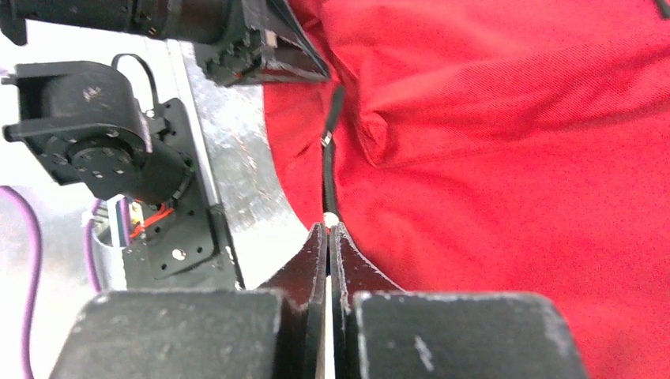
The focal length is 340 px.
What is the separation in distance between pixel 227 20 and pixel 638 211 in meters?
0.282

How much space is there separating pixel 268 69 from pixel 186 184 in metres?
0.168

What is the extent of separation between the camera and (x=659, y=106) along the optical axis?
0.213m

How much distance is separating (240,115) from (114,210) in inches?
6.80

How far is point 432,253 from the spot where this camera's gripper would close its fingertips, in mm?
106

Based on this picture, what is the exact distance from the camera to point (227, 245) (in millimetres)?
326

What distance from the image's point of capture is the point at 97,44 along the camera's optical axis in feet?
1.560

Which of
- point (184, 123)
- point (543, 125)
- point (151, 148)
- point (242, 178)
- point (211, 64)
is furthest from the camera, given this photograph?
point (184, 123)

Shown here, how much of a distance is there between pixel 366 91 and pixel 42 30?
55.2cm

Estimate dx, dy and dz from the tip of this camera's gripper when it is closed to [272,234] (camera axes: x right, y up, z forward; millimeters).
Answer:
(-55, -24, 169)

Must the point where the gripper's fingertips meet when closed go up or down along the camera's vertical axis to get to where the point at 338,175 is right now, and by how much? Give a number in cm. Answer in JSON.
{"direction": "up", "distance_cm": 2.8}

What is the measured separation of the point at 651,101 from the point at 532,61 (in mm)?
81

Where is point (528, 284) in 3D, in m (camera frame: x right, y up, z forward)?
(0.121, -0.059, 0.211)

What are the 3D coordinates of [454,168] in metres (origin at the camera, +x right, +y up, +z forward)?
(0.086, 0.016, 0.241)

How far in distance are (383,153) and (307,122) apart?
0.222ft

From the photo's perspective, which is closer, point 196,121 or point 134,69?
point 196,121

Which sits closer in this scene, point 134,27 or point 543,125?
point 134,27

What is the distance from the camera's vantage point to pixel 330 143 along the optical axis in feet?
0.816

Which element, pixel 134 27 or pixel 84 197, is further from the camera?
pixel 84 197

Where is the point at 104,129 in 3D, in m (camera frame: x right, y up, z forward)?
(-0.159, 0.042, 0.236)

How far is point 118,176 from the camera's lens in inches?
10.42

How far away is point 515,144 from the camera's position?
0.232 metres

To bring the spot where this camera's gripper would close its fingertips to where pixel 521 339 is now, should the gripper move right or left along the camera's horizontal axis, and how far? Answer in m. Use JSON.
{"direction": "right", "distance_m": 0.019}

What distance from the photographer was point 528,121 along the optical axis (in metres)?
0.222

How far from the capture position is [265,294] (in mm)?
34

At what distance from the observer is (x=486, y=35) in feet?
0.806

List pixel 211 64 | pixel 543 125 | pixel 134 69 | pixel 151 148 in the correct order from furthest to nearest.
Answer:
pixel 134 69 > pixel 151 148 > pixel 211 64 > pixel 543 125
